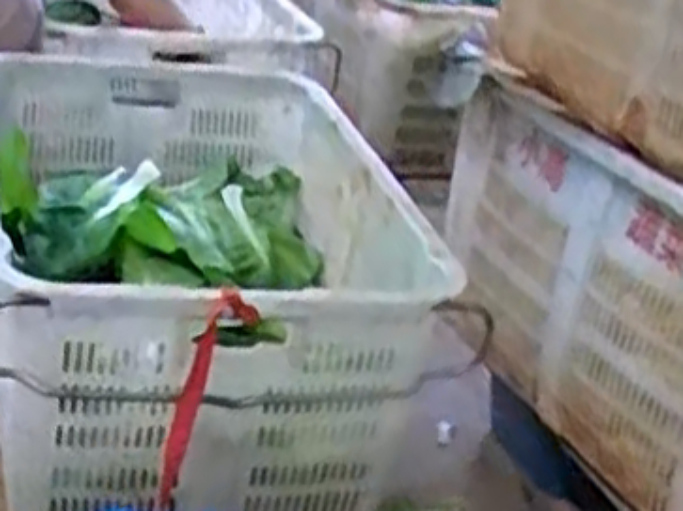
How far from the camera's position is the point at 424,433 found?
5.249 ft

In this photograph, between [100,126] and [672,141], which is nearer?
[672,141]

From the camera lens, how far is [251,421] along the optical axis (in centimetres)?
122.1

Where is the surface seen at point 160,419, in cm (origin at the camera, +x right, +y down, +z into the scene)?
(-17.3, 15.8, 116.2)

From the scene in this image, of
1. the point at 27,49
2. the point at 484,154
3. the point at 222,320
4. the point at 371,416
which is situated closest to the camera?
the point at 222,320

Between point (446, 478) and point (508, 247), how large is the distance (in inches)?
14.23

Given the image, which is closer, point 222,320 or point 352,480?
point 222,320

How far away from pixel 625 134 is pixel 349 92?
3.774 feet

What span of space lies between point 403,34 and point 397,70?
7.0 centimetres

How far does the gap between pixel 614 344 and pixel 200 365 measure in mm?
439

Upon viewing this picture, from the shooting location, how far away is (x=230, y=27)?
2.284 m

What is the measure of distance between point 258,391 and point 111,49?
72.5cm

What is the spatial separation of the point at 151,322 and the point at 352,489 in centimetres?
32.0

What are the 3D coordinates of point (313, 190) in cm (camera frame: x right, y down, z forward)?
(-4.2, -9.5, 181.2)

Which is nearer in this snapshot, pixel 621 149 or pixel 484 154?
pixel 621 149

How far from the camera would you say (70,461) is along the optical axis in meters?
1.162

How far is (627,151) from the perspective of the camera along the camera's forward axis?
1.215m

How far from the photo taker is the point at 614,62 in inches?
51.20

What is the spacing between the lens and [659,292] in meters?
1.206

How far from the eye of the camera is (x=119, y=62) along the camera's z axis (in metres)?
1.718

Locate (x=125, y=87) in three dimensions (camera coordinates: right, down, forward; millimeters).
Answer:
(-302, -235, 1708)

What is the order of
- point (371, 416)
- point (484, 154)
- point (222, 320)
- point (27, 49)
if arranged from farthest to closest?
point (27, 49)
point (484, 154)
point (371, 416)
point (222, 320)

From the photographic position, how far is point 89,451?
1.164 m
